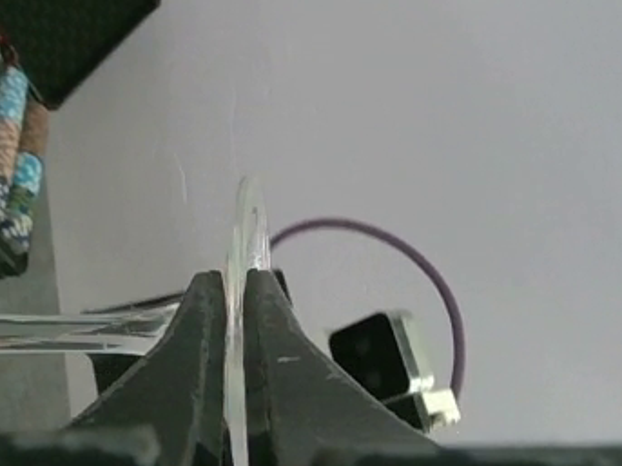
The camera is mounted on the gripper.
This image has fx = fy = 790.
(1) From the viewpoint of this shot, is pixel column 109, row 243 under 160 cm away? Reply YES or NO.
Solution: YES
(2) At what distance from the camera does pixel column 613, row 109 appear? In cm, please. Number only.
Solution: 92.3
(3) Compute the depth of pixel column 53, row 276 in camera coordinates. In cm, please. Number only.
Solution: 95.1
(4) Straight-line distance, pixel column 361, row 71 to pixel column 583, row 97? In cm, please. Number only.
Solution: 26.0
